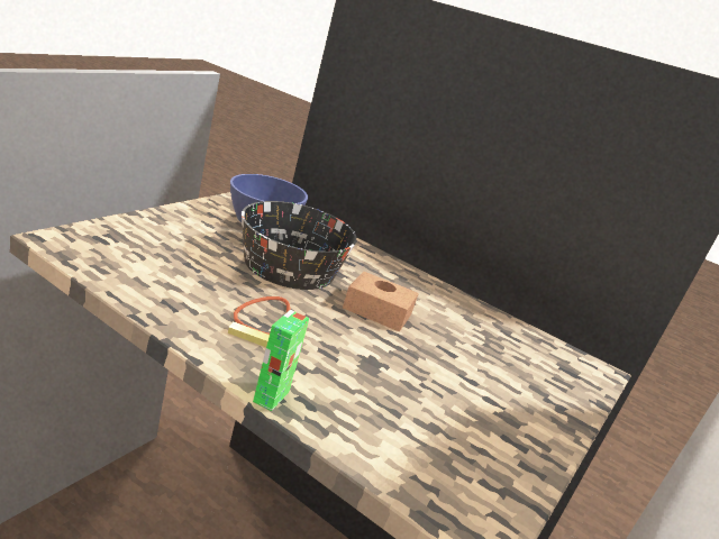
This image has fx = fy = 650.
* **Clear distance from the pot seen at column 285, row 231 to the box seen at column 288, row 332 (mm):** 227mm
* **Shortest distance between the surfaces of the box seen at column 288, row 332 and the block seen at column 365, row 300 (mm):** 237mm
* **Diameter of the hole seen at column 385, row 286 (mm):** 34mm
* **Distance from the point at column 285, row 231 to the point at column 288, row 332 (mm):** 446mm
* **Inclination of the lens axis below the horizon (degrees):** 24°
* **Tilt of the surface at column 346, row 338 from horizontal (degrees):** 0°
